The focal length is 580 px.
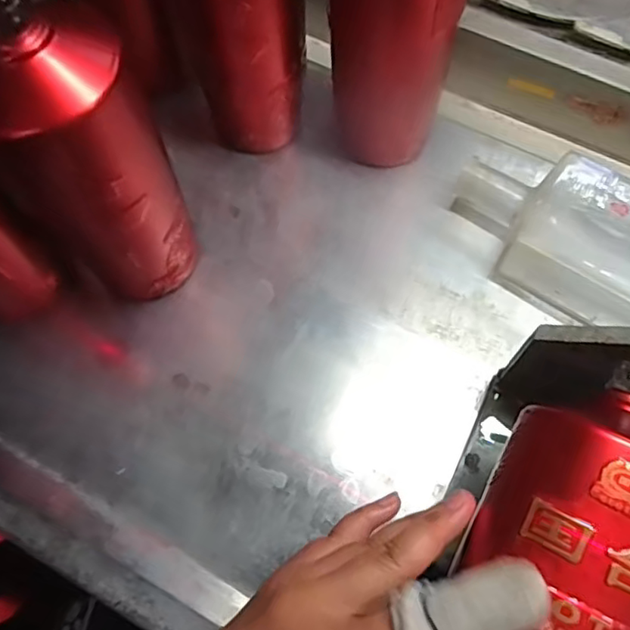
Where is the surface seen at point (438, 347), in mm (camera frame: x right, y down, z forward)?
(85, 23, 399)

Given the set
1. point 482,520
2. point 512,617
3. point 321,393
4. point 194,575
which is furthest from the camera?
point 321,393

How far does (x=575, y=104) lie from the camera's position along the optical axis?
461 mm

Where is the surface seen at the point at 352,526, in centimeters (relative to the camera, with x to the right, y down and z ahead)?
(1.8, 10.5, 28.6)

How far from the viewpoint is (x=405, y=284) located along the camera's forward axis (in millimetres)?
421

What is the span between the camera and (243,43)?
385 mm

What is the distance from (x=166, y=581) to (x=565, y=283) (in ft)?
1.008

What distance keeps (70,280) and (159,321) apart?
0.064m

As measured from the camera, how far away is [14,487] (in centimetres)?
35.9

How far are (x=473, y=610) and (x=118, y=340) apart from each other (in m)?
0.299

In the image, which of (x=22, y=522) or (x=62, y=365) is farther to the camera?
(x=62, y=365)

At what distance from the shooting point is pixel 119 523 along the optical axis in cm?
36.0

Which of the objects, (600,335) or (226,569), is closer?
(600,335)

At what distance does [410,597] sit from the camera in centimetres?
21.5

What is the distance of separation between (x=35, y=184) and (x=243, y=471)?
20.4 centimetres

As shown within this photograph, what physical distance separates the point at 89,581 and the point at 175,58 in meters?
0.359

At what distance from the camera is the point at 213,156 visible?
471mm

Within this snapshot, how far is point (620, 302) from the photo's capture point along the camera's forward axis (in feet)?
1.195

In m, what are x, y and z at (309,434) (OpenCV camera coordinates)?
(-0.003, 0.078, 0.377)

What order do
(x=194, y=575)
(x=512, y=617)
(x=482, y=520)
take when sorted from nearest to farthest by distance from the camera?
(x=512, y=617) → (x=482, y=520) → (x=194, y=575)

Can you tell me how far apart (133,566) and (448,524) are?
19.6cm

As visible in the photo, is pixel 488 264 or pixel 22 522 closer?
pixel 22 522

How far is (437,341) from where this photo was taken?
401mm
